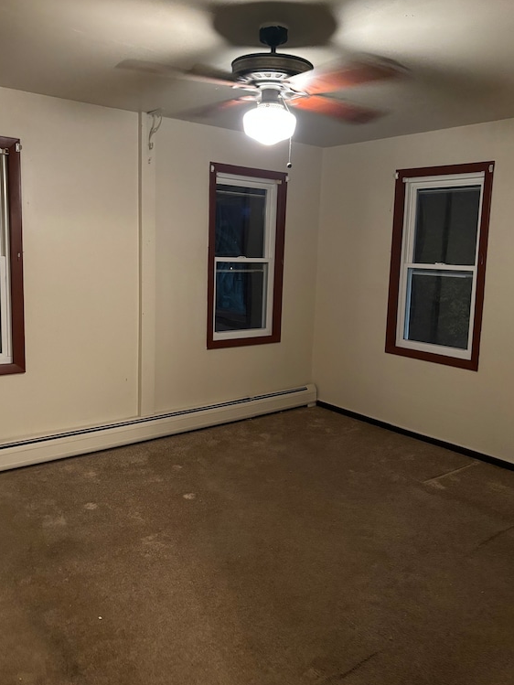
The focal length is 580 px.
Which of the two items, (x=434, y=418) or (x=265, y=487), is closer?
(x=265, y=487)

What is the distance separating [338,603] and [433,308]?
9.40 feet

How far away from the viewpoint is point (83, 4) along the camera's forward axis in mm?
2312

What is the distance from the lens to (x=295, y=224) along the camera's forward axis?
17.8 feet

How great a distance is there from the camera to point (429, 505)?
3.69 m

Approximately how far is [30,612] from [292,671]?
1.15 meters

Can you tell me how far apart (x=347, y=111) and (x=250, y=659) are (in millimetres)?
3374

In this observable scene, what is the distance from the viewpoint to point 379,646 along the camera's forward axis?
242 cm

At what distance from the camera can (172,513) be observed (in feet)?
11.3

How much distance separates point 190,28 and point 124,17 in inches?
11.3

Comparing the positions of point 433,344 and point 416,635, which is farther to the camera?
point 433,344

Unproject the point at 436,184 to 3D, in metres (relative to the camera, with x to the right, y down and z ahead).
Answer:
(1.45, -1.28, 4.64)

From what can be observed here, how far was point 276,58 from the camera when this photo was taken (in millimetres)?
2621

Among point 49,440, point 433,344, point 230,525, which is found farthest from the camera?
point 433,344

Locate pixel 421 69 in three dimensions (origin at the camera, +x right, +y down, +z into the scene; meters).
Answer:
(0.86, -1.43, 2.99)

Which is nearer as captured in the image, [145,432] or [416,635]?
[416,635]

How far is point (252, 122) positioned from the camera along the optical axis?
2887 millimetres

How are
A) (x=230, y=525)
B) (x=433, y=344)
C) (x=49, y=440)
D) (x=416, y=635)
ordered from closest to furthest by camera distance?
(x=416, y=635) < (x=230, y=525) < (x=49, y=440) < (x=433, y=344)

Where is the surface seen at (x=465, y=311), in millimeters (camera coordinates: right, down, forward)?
(1667, -250, 4648)

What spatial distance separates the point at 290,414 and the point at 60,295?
2.41m

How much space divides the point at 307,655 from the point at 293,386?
347 centimetres

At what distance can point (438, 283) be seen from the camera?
4808mm

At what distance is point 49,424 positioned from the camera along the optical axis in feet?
13.8
